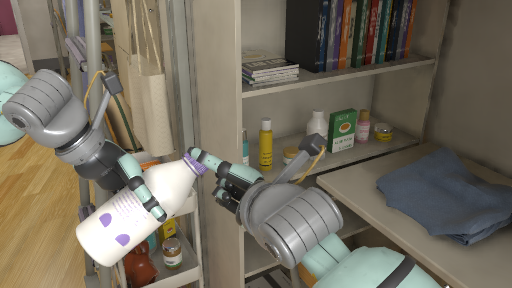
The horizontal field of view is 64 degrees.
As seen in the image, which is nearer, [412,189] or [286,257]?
[286,257]

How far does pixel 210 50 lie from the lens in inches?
45.36

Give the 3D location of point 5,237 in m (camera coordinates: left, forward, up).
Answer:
(1.338, 2.194, -0.499)

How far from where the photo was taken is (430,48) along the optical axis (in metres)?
1.40

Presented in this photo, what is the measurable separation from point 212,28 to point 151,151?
0.52m

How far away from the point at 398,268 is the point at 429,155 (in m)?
1.01

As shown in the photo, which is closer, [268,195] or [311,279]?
[268,195]

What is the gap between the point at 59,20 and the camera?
3.89 meters

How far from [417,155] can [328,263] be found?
1.19 metres

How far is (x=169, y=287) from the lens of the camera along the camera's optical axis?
55.00 inches

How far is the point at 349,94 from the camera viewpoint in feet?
5.33

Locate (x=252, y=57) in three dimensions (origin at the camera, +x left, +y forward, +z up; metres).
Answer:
(0.010, 1.221, 0.257)

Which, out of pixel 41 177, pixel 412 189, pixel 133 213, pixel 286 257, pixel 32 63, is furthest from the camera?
pixel 32 63

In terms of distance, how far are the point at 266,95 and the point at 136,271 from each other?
73.3 cm

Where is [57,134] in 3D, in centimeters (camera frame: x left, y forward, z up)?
(23.7, 49.1, 1.1)

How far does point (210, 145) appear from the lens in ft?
4.33

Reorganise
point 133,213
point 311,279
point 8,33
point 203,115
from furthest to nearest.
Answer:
point 8,33 → point 203,115 → point 311,279 → point 133,213

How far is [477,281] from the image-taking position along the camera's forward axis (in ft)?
2.98

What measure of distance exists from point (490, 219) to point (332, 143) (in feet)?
1.74

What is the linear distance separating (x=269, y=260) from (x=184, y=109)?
586 mm

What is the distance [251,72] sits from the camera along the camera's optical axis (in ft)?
3.62

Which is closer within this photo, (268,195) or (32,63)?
(268,195)

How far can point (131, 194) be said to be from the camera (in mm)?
570
